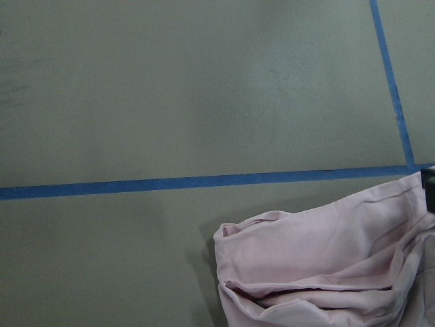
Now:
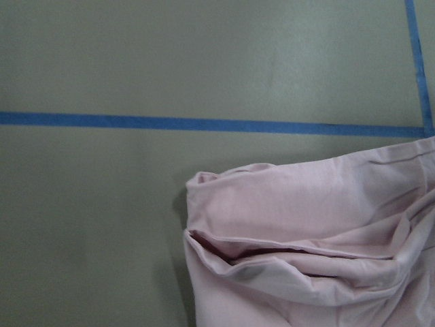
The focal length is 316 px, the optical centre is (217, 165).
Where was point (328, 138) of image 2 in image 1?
[327, 182]
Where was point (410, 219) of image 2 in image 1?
[403, 250]
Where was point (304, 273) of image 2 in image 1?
[321, 308]
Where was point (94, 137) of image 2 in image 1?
[126, 201]
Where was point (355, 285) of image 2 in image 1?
[364, 313]
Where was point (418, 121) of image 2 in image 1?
[401, 160]
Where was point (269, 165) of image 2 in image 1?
[281, 213]
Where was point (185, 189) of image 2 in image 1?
[212, 241]
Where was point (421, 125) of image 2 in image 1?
[405, 163]
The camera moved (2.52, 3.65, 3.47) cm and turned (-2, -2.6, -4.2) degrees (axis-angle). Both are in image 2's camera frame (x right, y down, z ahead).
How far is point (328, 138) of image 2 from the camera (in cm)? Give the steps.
In image 1: (327, 182)
Lens distortion: small
Without the rotation = (327, 182) rotated by (2, 2.6, 4.2) degrees = (342, 180)
Disparity in y = 180 - 138 = 42 px
Pixels from centre = 180 - 165 = 15 px
Depth = (focal length * move down - pixels from centre * move ahead) / disparity = (316 * 3.65 - 15 * 3.47) / 42 = (1153.4 - 52.05) / 42 = 1101.35 / 42 = 26.2 cm
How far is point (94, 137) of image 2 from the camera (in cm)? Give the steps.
In image 1: (126, 201)
Lens distortion: small
Without the rotation = (126, 201) rotated by (2, 2.6, 4.2) degrees = (140, 183)
Disparity in x = 140 - 94 = 46 px
Pixels from centre = 140 - 217 = -77 px
Depth = (focal length * move right - pixels from centre * move ahead) / disparity = (316 * 2.52 - (-77) * 3.47) / 46 = (796.32 - (-267.19)) / 46 = 1063.51 / 46 = 23.1 cm
